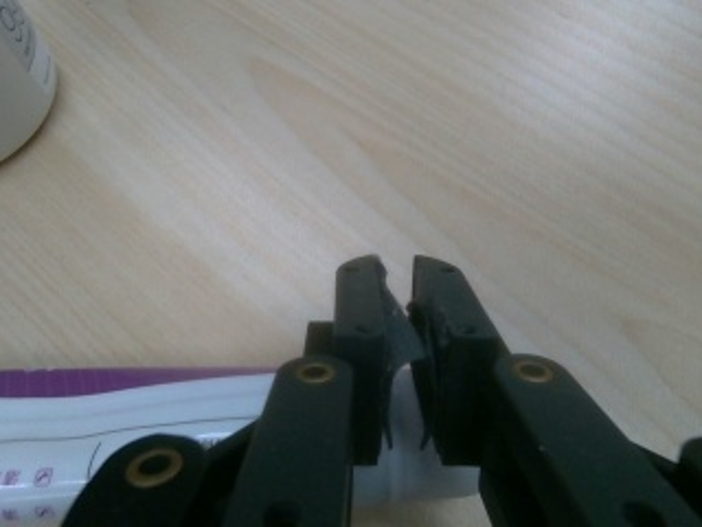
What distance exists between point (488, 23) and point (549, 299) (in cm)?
11.0

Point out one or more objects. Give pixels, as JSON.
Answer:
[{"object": "tube", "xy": [51, 438]}]

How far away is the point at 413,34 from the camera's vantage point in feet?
0.579

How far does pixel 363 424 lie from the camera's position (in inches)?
3.01

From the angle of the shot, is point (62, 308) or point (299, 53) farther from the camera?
point (299, 53)

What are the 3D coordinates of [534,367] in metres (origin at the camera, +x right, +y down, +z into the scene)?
(0.027, 0.016, 0.071)

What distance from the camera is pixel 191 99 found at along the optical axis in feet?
0.538

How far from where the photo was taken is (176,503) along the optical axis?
0.165 feet

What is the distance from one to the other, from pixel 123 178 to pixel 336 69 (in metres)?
0.082

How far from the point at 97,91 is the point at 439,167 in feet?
0.399

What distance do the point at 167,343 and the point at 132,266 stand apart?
0.087ft

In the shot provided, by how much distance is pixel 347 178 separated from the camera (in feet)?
0.498

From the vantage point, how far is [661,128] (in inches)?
6.29

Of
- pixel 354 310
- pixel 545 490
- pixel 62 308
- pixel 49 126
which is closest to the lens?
pixel 545 490

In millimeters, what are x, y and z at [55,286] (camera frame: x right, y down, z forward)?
(-86, 7, 137)

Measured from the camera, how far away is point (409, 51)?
0.173m

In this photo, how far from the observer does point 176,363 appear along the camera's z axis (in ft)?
0.420
